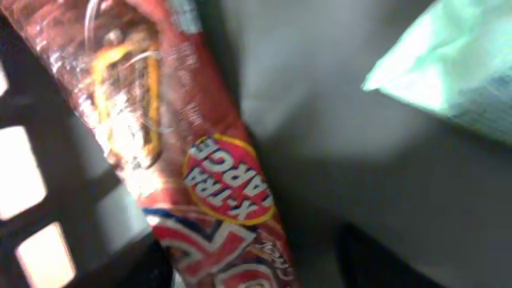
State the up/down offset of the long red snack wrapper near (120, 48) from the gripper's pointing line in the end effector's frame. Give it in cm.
up: 6.6
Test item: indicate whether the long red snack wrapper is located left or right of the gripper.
left
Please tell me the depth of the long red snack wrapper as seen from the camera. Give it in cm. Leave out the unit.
6.2
